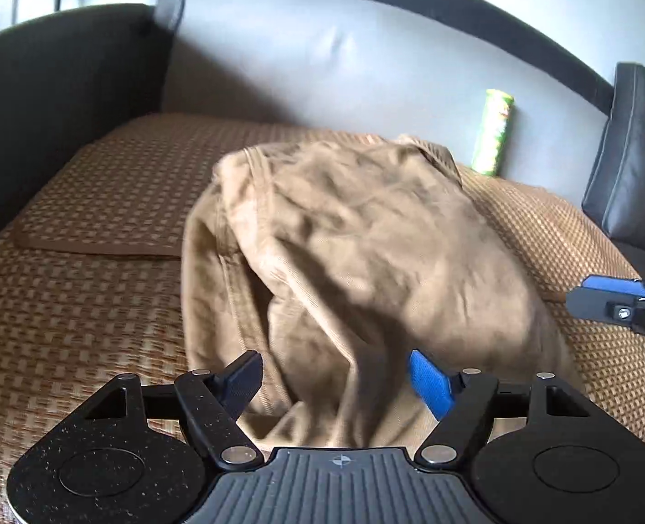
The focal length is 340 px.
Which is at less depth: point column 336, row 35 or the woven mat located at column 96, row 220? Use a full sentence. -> Of point column 336, row 35 and the woven mat located at column 96, row 220, the camera is closer to the woven mat located at column 96, row 220.
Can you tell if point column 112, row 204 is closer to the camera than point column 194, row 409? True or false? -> False
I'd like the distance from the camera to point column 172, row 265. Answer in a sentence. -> The camera's distance to point column 172, row 265 comes out to 0.285 m.
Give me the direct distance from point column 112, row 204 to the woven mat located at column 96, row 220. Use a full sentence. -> The estimated distance from the woven mat located at column 96, row 220 to point column 112, row 204 is 0.035 m.
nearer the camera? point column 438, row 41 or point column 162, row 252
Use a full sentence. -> For point column 438, row 41 versus point column 162, row 252, closer to the camera is point column 162, row 252.
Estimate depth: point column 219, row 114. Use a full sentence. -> Point column 219, row 114 has a depth from the camera of 0.646 m.
